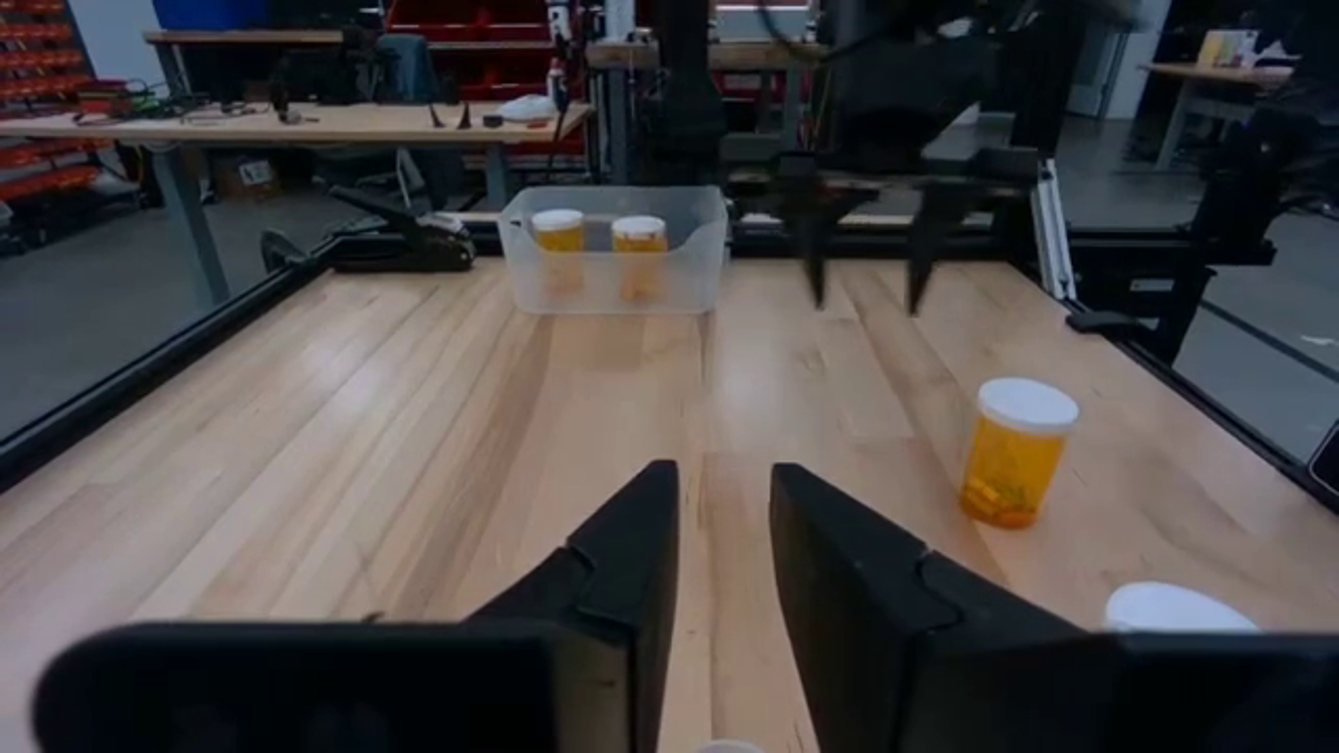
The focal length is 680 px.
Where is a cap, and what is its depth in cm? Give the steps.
Position in the image: (1183, 609)
Edges: (1105, 606), (1231, 606)
Size in the image = 1231 - 1105 = 126 px
True size: about 3.9 cm
Distance = focal length * true size / size in the image = 680 * 3.9 / 126 = 21.0 cm
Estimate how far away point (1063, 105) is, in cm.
65.0
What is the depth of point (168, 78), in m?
3.499
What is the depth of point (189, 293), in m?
2.912
